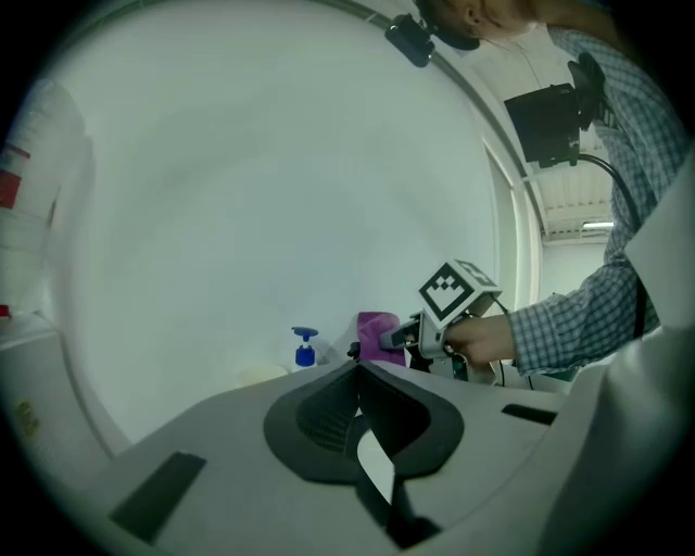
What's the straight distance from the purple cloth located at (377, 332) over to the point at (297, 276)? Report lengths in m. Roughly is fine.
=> 0.18
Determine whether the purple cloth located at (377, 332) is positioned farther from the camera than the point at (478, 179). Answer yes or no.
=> No
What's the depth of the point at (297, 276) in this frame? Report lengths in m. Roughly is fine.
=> 0.30
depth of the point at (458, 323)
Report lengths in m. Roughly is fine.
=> 0.16
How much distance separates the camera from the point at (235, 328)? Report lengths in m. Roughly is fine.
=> 0.25
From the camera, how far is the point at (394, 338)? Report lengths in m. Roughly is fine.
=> 0.25
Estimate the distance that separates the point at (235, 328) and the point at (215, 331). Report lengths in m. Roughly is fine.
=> 0.04
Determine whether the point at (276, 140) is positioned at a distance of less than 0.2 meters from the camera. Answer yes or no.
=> No
